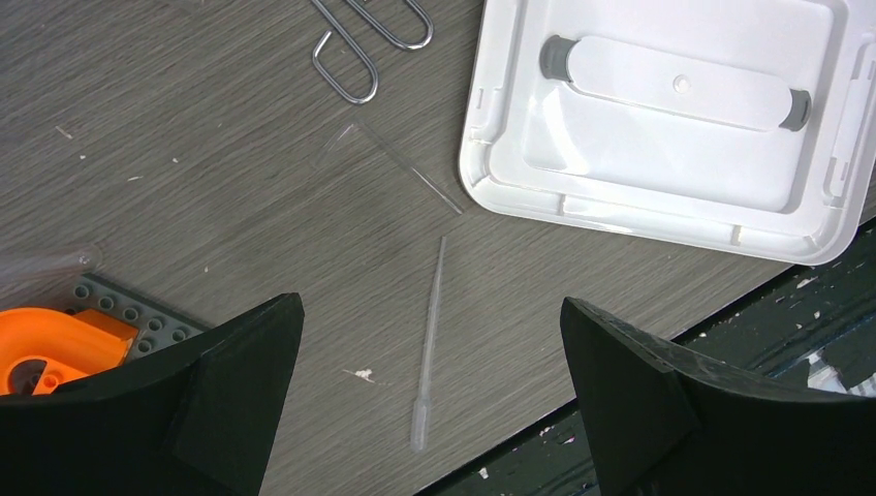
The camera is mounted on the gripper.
Given that the grey studded plate located at (129, 310) won't move, must the white lid located at (673, 196) go left or right to reach it? Left.
Would the fingertips overshoot the level of the white lid located at (673, 196) were the gripper moved 7.1 cm forward along its axis? Yes or no? No.
The white lid located at (673, 196) won't move. To reach it, does the grey studded plate located at (129, 310) go up or down in the image? Up.
